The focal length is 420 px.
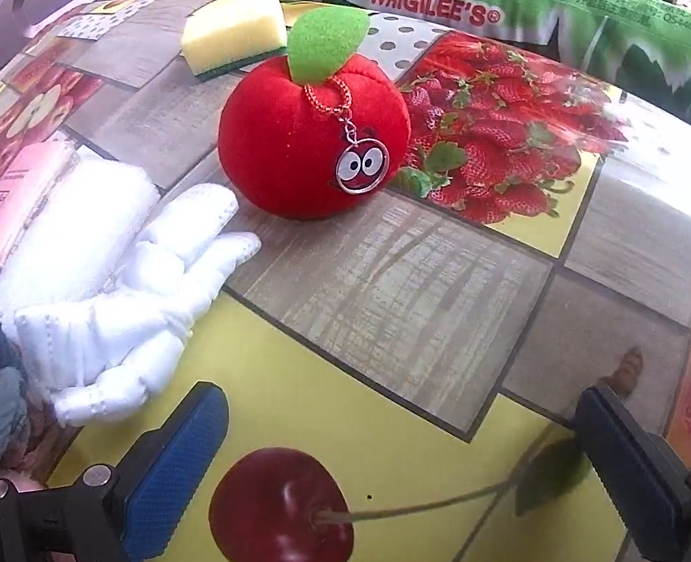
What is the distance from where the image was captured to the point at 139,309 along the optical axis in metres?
0.10

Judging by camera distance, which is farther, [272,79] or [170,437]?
[272,79]

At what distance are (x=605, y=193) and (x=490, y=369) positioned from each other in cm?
8.8

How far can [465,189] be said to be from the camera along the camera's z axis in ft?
0.49

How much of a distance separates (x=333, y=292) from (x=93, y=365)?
7.8 cm

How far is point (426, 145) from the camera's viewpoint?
0.17 m

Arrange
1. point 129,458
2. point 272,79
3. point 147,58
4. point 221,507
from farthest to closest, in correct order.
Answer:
point 147,58 → point 272,79 → point 221,507 → point 129,458

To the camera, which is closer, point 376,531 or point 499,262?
point 376,531

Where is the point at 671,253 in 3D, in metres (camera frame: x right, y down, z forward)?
(0.119, -0.010, 0.120)

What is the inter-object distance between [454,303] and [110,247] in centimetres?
13.2

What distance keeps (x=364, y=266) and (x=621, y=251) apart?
92mm

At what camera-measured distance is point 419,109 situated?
178mm

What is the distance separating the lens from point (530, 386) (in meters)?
0.11

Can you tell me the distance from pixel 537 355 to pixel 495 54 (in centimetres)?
17.0

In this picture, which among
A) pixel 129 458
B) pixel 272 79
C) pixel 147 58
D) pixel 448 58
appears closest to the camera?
pixel 129 458

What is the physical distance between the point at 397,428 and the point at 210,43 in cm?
21.6

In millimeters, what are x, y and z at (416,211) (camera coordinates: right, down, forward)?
(25, -25, 149)

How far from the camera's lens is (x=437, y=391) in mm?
113

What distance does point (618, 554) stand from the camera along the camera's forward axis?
0.08 meters

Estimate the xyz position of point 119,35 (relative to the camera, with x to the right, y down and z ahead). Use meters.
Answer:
(-0.217, -0.221, 0.298)

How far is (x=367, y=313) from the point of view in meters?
0.13

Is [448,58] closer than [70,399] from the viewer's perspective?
No

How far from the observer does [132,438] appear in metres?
0.12
